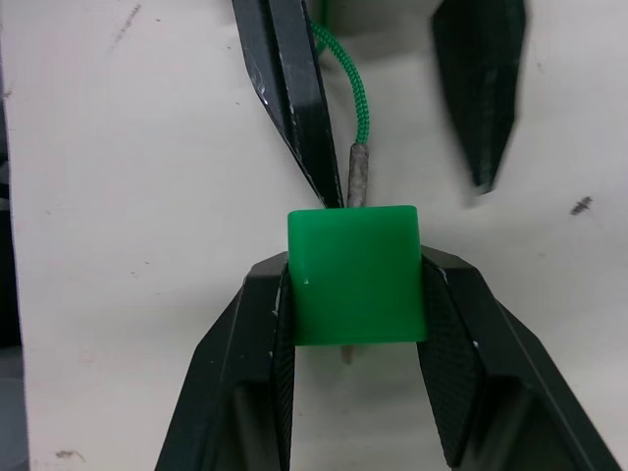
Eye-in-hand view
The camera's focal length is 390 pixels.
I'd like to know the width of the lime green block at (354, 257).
Something like 2.7 cm.

